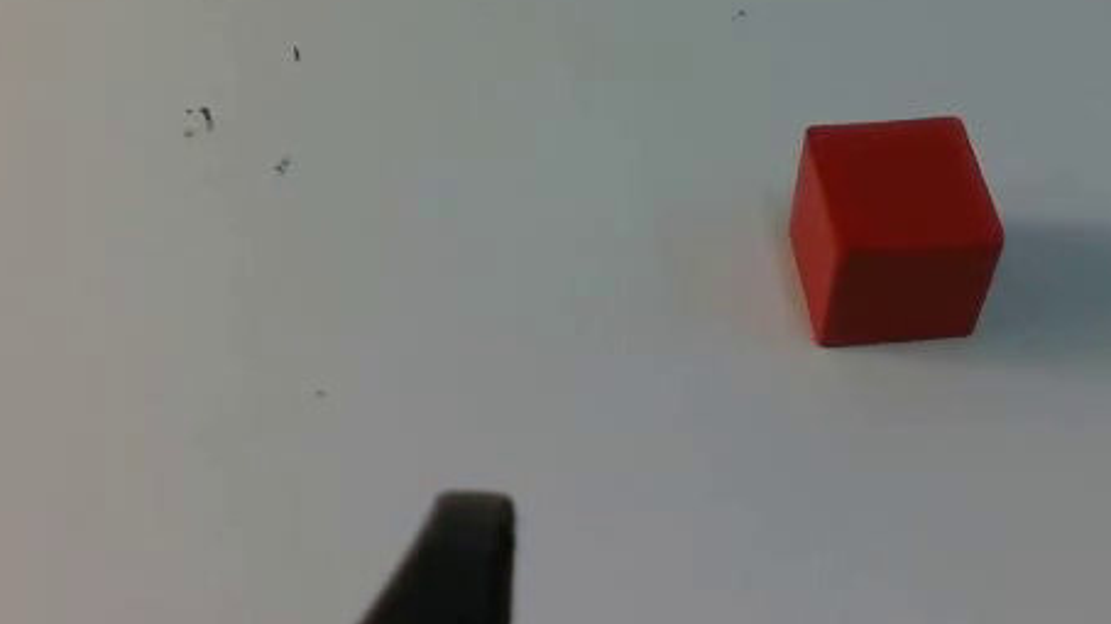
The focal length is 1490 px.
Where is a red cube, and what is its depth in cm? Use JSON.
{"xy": [899, 233], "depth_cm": 43.3}
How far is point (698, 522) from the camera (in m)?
0.431
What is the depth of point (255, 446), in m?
0.448
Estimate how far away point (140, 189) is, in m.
0.513
